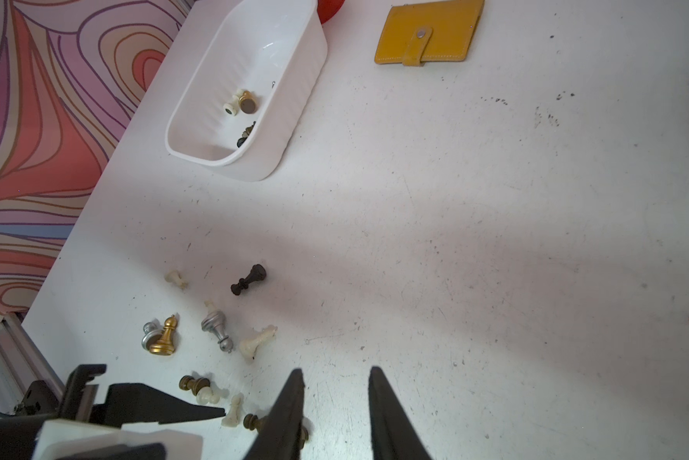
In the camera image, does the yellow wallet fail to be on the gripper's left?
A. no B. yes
B
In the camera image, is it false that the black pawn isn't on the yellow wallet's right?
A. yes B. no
B
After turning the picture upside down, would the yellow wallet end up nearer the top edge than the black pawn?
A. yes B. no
B
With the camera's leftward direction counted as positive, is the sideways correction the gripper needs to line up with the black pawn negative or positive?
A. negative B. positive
B
